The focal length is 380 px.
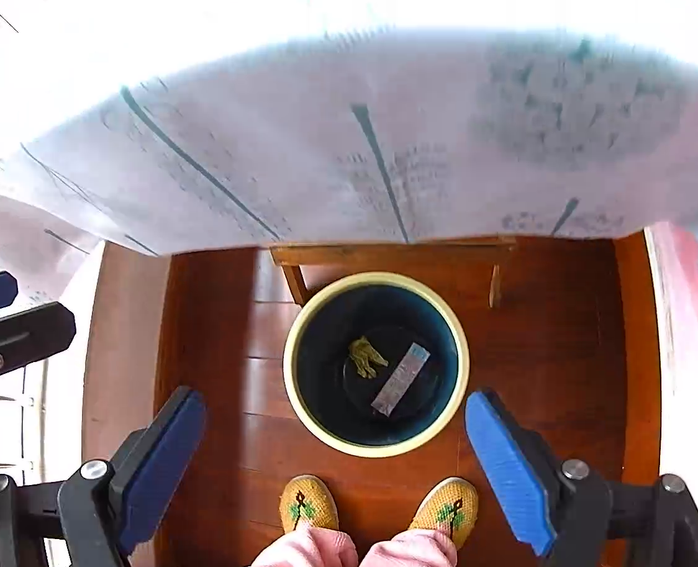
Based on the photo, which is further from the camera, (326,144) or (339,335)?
(339,335)

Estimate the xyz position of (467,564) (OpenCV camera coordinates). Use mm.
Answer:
(226, 524, 546)

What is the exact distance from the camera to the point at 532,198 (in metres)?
0.155

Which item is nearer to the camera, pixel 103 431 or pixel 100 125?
pixel 100 125

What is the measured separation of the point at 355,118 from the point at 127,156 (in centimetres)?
10.2

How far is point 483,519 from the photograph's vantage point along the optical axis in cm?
56.8

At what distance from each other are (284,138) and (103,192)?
11.3 centimetres

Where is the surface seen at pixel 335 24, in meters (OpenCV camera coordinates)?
(-0.004, -0.082, 0.101)

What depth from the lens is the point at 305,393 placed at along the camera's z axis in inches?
20.76

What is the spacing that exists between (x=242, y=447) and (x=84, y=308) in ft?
1.324

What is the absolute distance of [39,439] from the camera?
1.491 feet

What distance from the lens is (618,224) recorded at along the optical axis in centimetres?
16.6

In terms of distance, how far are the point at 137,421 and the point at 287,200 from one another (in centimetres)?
66.4

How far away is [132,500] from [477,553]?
725 millimetres

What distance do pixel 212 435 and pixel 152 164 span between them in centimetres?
70.2

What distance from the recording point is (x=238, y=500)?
26.13 inches

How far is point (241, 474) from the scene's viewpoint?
67.8cm

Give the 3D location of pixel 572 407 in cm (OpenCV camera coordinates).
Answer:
(41.2, 22.7, 58.7)

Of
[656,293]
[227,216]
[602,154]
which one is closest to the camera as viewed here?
[602,154]

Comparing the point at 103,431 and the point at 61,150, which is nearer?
the point at 61,150

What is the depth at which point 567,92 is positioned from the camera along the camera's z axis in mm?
93

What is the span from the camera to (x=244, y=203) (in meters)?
0.180

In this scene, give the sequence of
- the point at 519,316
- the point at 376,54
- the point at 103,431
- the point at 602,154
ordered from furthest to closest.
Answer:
the point at 519,316, the point at 103,431, the point at 602,154, the point at 376,54
